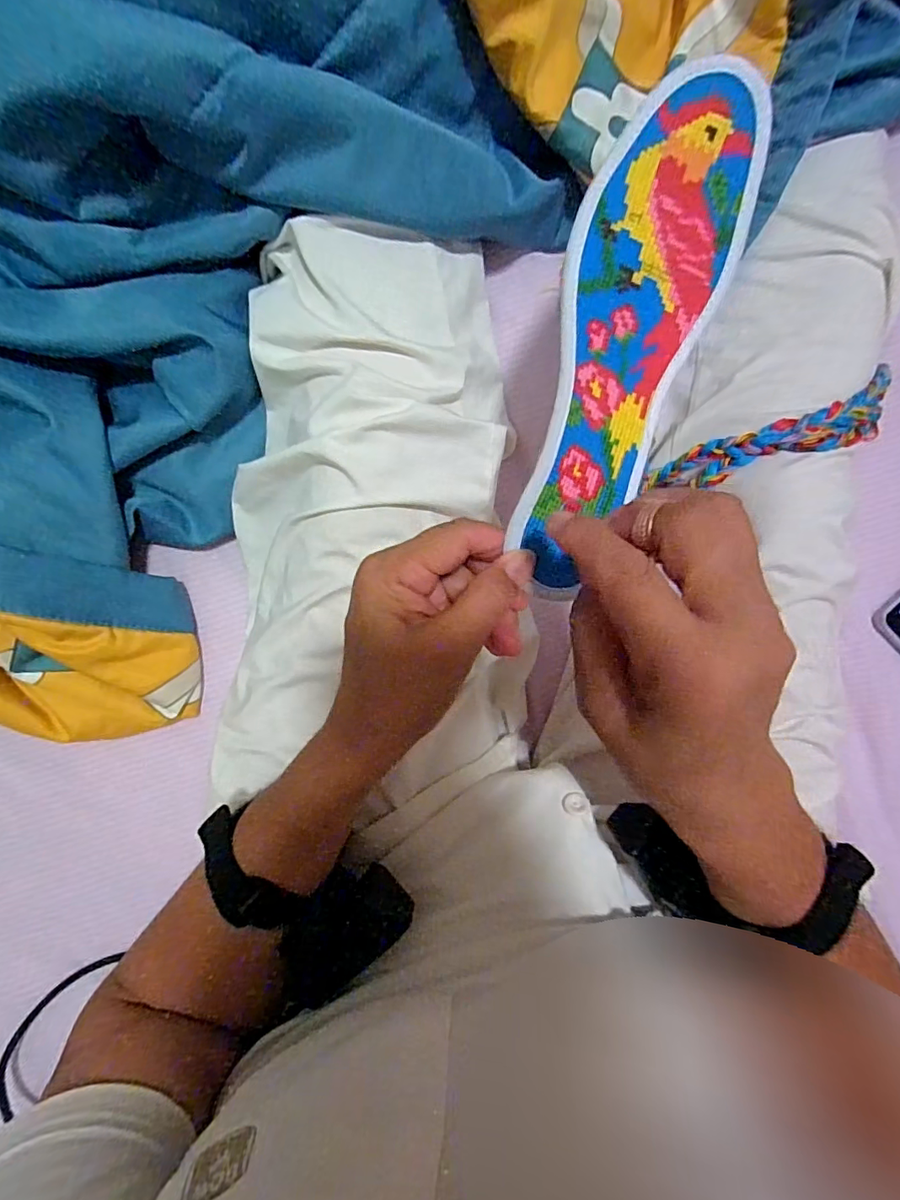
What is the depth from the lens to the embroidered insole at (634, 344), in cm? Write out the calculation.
Edges: (757, 70), (535, 580)
Actual size across the line of sight: about 24.9 cm
Size in the image = sqrt((757 - 535)^2 + (580 - 70)^2) = 556 px
Focal length: about 510 px
Distance = focal length * actual size / size in the image = 510 * 24.9 / 556 = 22.8 cm
